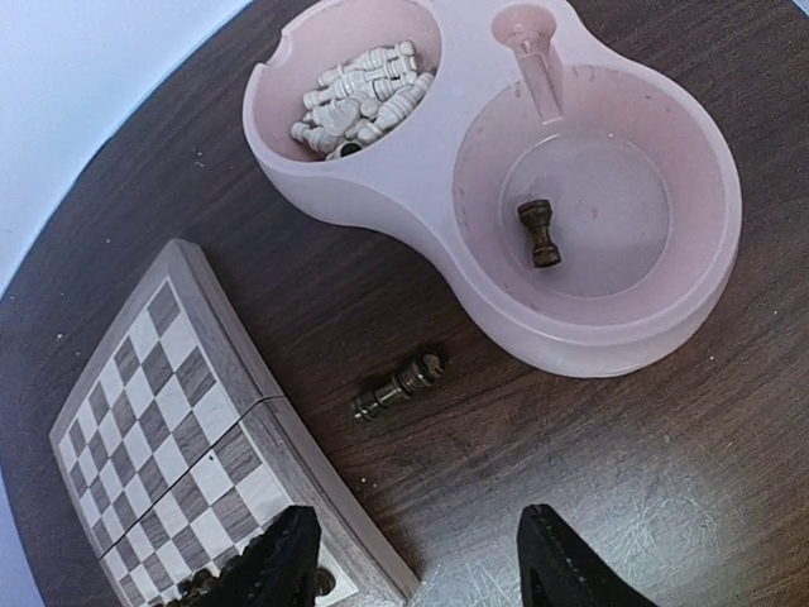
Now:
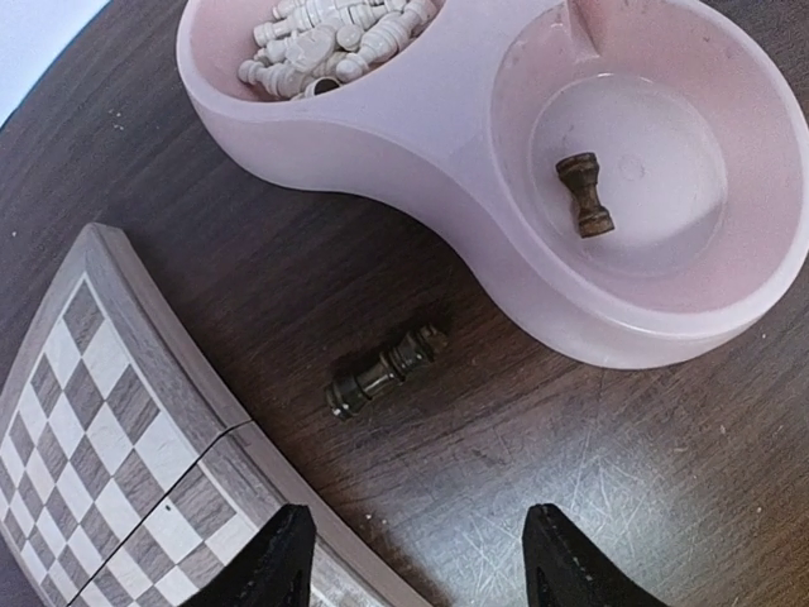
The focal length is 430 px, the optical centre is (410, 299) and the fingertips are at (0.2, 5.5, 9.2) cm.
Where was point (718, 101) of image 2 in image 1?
[663, 148]
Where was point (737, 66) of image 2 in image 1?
[675, 117]
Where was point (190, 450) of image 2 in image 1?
[234, 412]
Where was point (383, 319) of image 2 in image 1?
[387, 324]
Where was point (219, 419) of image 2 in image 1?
[258, 389]
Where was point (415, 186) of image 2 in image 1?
[408, 229]
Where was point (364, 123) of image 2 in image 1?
[370, 182]
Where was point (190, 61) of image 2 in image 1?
[252, 124]
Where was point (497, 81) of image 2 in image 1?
[462, 149]
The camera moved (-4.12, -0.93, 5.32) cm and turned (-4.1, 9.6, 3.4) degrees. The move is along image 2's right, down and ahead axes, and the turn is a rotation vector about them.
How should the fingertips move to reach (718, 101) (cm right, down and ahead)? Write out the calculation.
In image 1: (663, 148)
Lens distortion: too large to triangulate
Estimated depth ≈ 13.6 cm
Right of the camera ≈ 13.1 cm
Down from the camera ≈ -8.4 cm
From the fingertips = (right, down, depth) - fingertips = (13.1, -8.4, 13.6) - (0.2, 5.5, 9.2) = (12.9, -13.9, 4.4) cm
Between the fingers? no
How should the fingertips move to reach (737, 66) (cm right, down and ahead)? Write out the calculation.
In image 1: (675, 117)
Lens distortion: too large to triangulate
Estimated depth ≈ 11.8 cm
Right of the camera ≈ 13.0 cm
Down from the camera ≈ -9.3 cm
From the fingertips = (right, down, depth) - fingertips = (13.0, -9.3, 11.8) - (0.2, 5.5, 9.2) = (12.8, -14.8, 2.6) cm
Between the fingers? no
